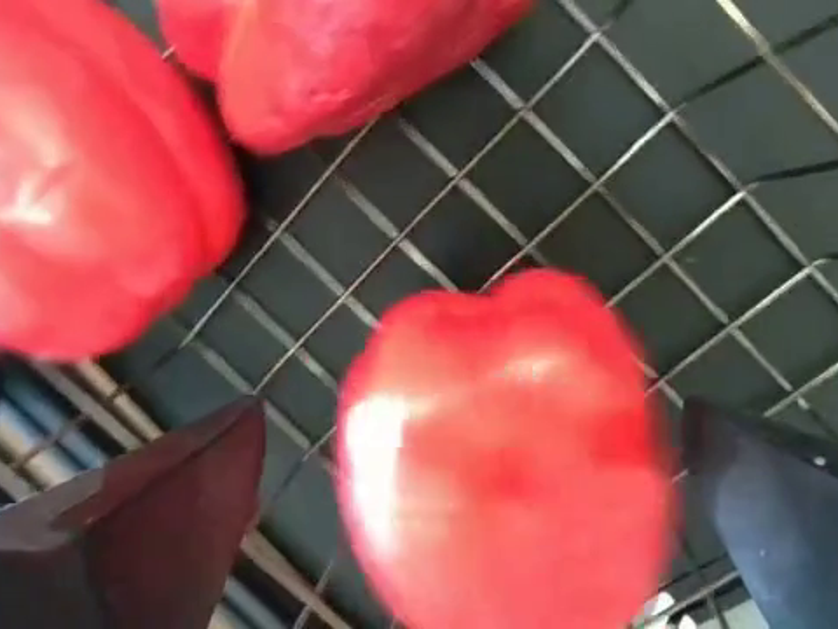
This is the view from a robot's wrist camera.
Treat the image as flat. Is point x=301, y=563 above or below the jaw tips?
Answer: Below
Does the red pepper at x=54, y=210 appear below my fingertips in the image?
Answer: No
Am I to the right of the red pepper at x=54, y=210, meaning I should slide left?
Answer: Yes
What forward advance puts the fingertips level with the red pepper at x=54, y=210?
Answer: 0.8 in
